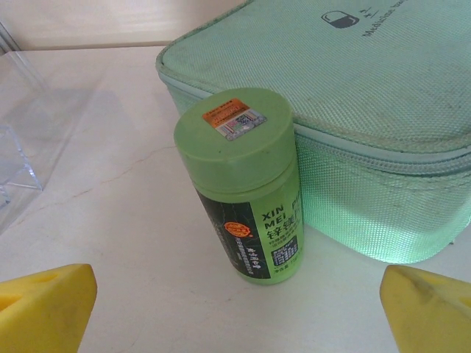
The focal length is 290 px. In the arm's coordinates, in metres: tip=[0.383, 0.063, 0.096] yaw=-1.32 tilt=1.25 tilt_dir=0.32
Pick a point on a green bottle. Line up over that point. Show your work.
Green bottle: pixel (234, 137)
Where the gripper would land: (268, 348)
Error right in the picture ≈ 0.002 m
Error up in the picture ≈ 0.046 m
Picture right, in the arm's axes = (cos(yaw), sin(yaw)) = (cos(-1.32), sin(-1.32)) = (0.248, -0.969)
Picture up, in the arm's axes = (-sin(yaw), cos(yaw)) = (0.969, 0.248)
Move = error right × picture right + error up × picture up = 0.002 × (0.248, -0.969) + 0.046 × (0.969, 0.248) = (0.045, 0.009) m
Target = tip + move = (0.383, 0.063) + (0.045, 0.009) = (0.428, 0.072) m
Distance to move = √(0.045² + 0.009²) = 0.046 m
Lined up before the move (within 0.02 m)? 0.046 ≥ 0.02, so no
